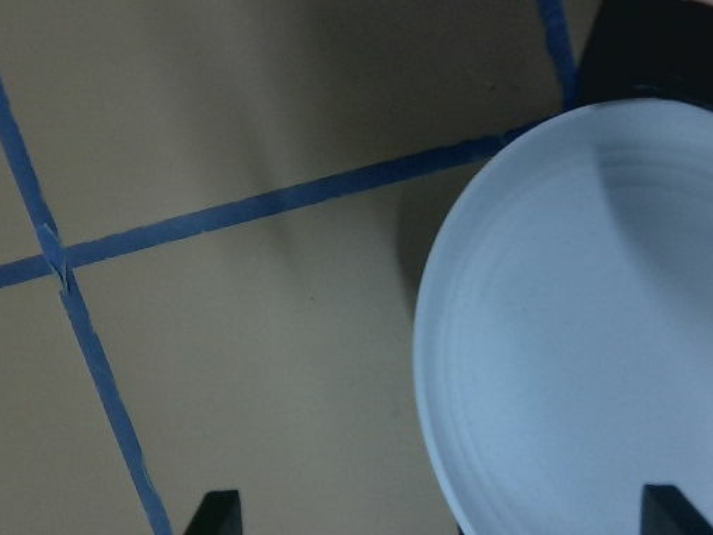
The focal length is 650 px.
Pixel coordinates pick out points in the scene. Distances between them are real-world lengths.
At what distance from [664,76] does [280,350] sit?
0.640 feet

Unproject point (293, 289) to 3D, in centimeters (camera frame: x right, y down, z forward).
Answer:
(-2.7, 0.9, 28.5)

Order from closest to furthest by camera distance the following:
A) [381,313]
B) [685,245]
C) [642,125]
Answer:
1. [642,125]
2. [685,245]
3. [381,313]

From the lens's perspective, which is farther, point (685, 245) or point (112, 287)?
point (112, 287)

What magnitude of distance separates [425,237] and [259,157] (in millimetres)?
78

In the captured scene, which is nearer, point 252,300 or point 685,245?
point 685,245

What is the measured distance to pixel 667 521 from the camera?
127 millimetres

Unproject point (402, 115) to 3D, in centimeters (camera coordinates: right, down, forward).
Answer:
(1.9, -6.3, 26.9)

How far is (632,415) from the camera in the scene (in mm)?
263

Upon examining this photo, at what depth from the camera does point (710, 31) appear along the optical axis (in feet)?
0.799

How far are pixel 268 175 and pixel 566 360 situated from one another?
0.146 m

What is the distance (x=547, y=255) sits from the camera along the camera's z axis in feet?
0.830

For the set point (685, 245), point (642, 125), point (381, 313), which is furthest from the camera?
point (381, 313)

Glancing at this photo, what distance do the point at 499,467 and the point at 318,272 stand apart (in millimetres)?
110

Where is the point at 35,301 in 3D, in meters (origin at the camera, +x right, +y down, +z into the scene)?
(-0.142, 0.015, 0.294)

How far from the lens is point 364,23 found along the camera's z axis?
26.3 centimetres

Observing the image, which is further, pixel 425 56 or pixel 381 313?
pixel 381 313

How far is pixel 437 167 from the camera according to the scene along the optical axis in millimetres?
272

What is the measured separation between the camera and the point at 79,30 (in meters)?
0.270

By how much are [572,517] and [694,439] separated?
60mm

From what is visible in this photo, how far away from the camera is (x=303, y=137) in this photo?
0.897 ft

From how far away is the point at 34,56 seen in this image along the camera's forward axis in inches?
10.75

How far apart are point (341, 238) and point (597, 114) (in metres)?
0.114
